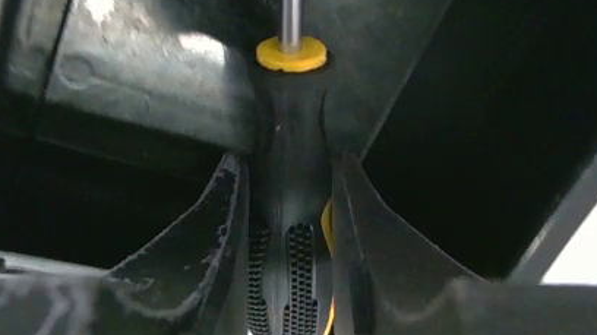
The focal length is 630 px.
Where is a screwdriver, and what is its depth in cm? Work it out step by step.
Position in the image: (290, 173)
Opposite edges: (258, 46), (325, 46)
Span in pixels = 325 − 258 = 67 px
True span ≈ 1.5 cm
Depth = focal length × true span / span in pixels = 630 × 1.5 / 67 = 14.1 cm
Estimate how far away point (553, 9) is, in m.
0.138
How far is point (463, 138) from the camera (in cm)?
15.7
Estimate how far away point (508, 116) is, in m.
0.143
